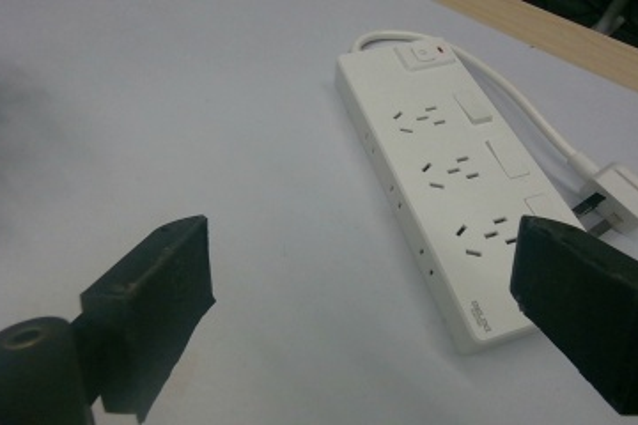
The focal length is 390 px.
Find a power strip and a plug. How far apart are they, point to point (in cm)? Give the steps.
Power strip: at (447, 177), depth ≈ 22.3 cm
Plug: at (626, 195), depth ≈ 20.7 cm
Offset across the image ≈ 9.3 cm
Depth offset = 22.3 − 20.7 = 1.6 cm
Straight-line distance = √(offset across the image² + depth offset²) = √(9.3² + 1.6²) = 9.4 cm
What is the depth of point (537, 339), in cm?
20.0
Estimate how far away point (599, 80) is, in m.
0.302
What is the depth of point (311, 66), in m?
0.312
